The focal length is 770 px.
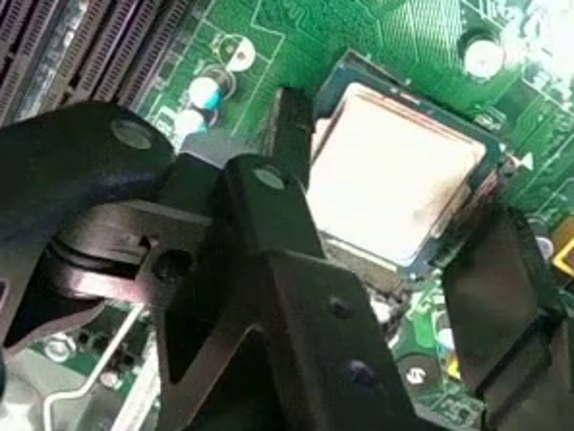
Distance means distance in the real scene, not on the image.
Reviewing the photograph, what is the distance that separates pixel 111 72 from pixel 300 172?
50 millimetres

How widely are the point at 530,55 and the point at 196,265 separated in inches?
3.06

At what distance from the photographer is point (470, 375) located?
13.5 cm

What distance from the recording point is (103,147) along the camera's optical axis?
0.103 meters

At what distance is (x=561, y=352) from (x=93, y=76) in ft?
0.324

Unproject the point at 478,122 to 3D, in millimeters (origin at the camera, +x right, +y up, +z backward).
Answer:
(38, 18, -150)

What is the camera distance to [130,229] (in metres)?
0.105

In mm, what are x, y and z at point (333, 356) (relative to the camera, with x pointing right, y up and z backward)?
(5, -15, -79)

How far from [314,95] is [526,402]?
0.071 meters

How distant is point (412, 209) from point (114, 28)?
0.067 metres

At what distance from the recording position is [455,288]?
0.157m

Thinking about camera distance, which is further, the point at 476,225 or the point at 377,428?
the point at 476,225

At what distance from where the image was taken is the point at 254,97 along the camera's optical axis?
0.153 metres

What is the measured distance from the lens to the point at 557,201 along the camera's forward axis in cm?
15.7

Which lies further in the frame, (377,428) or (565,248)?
(565,248)

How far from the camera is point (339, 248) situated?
6.38 inches

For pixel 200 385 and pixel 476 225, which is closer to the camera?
pixel 200 385

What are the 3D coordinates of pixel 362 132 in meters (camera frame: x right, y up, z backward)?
(0.015, 0.016, -0.147)

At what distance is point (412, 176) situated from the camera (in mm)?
150

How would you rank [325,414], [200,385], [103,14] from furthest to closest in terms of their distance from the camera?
[103,14]
[200,385]
[325,414]

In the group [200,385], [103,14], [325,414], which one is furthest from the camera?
[103,14]

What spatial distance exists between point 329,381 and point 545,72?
93 millimetres

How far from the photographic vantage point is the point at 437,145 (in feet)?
0.483
